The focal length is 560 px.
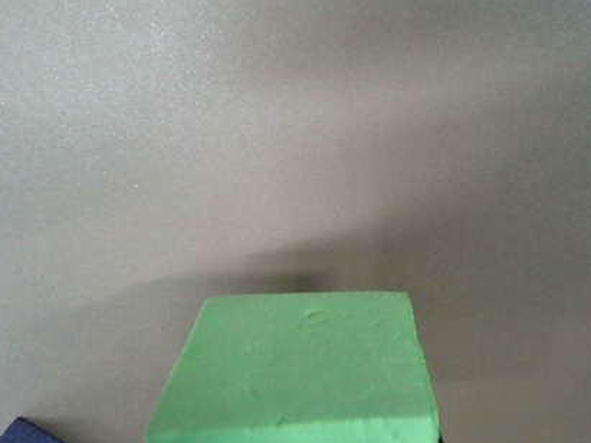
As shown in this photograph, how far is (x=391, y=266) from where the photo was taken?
20.3 centimetres

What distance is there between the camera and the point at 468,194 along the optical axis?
0.192 m

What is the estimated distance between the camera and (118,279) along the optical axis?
211 mm

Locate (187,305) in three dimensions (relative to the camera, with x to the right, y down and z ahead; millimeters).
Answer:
(-40, 32, 213)

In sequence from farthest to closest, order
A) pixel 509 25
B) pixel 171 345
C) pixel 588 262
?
1. pixel 171 345
2. pixel 588 262
3. pixel 509 25

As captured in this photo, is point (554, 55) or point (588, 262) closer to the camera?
point (554, 55)

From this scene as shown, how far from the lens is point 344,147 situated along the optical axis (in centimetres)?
19.0

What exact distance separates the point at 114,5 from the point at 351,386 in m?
0.139

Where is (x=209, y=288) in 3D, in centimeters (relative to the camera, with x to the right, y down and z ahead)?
(-3.2, 2.5, 21.0)

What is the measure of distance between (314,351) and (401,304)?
34mm

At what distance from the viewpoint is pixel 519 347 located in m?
0.210

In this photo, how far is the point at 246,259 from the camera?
8.09 inches

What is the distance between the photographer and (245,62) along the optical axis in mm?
184

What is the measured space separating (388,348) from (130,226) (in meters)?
0.112

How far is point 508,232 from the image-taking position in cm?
19.6

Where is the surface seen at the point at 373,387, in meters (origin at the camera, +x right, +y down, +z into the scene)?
(0.017, 0.036, 0.119)

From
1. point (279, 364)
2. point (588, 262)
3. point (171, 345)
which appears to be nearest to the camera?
point (279, 364)

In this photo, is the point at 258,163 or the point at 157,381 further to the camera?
the point at 157,381

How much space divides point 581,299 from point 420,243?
0.066 meters

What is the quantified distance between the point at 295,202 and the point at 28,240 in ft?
0.324

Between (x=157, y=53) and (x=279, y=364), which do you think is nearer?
(x=279, y=364)

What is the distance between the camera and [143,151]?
0.642 feet

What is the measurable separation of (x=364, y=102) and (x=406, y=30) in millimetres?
26
